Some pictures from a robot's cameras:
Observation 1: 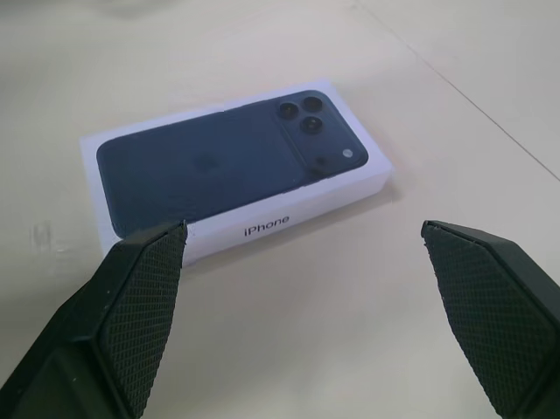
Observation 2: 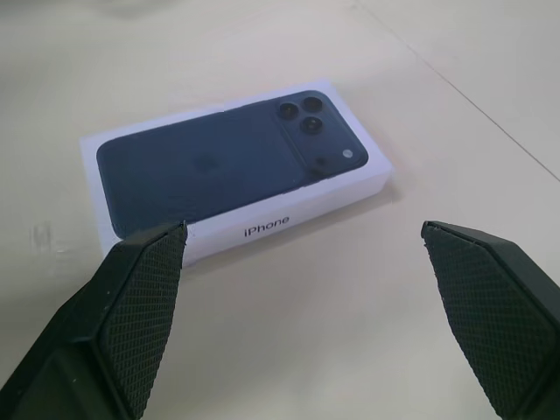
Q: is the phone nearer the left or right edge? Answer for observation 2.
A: left
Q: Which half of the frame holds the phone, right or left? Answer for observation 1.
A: left
